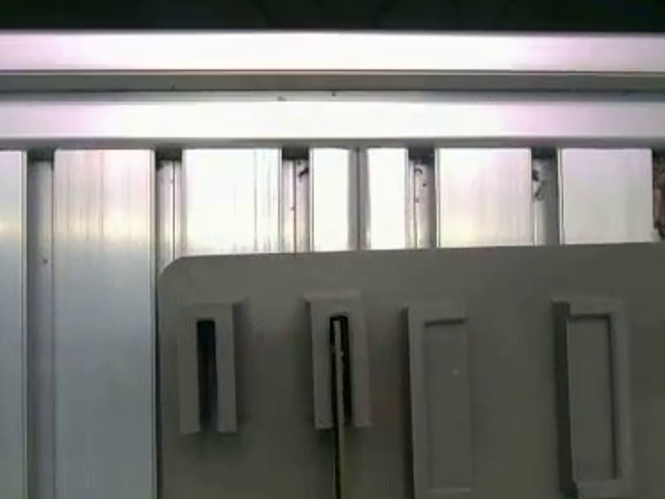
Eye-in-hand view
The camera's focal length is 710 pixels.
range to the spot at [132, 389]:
215 mm
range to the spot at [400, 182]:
228 mm
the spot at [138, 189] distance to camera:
222 mm
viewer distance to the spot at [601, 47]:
236 mm
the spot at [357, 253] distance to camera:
217 mm
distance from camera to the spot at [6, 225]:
218 mm
